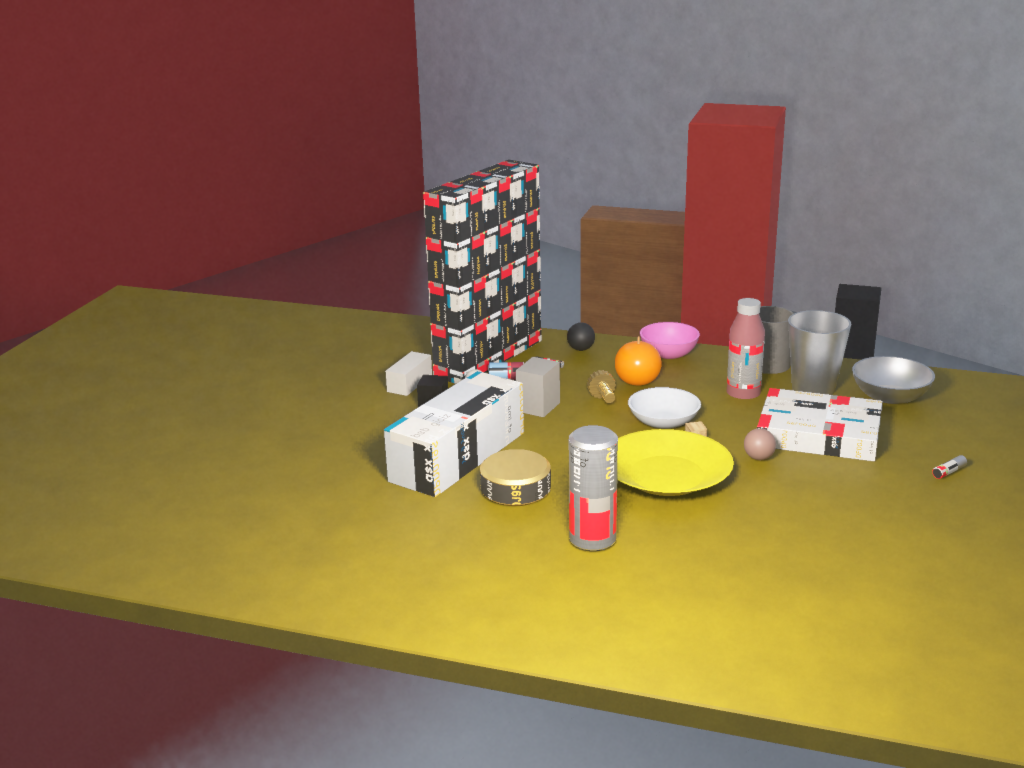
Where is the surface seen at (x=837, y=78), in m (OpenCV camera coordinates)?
(1.061, -0.996, 4.024)

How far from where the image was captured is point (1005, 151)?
146.41 inches

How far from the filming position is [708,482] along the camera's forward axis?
58.18 inches

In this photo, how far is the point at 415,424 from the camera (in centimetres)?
149.5

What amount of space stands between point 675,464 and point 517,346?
40.5 centimetres

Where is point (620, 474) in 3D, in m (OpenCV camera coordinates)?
(0.132, 0.110, 1.498)

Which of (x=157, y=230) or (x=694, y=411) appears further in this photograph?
(x=157, y=230)

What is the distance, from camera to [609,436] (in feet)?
4.356

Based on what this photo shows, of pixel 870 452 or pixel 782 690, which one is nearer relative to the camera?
pixel 782 690

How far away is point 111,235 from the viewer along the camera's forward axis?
4.547 m

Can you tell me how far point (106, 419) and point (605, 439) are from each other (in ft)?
2.475

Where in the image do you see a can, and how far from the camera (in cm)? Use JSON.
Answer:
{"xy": [515, 477], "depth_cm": 145.1}

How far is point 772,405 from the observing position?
5.313 feet

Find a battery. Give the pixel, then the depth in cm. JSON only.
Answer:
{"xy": [505, 369], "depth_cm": 176.2}

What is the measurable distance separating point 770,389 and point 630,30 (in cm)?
315.9

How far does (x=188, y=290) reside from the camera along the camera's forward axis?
477.5 centimetres

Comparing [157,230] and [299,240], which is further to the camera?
[299,240]

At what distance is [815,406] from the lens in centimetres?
161.4

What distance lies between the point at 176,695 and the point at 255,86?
2886 millimetres
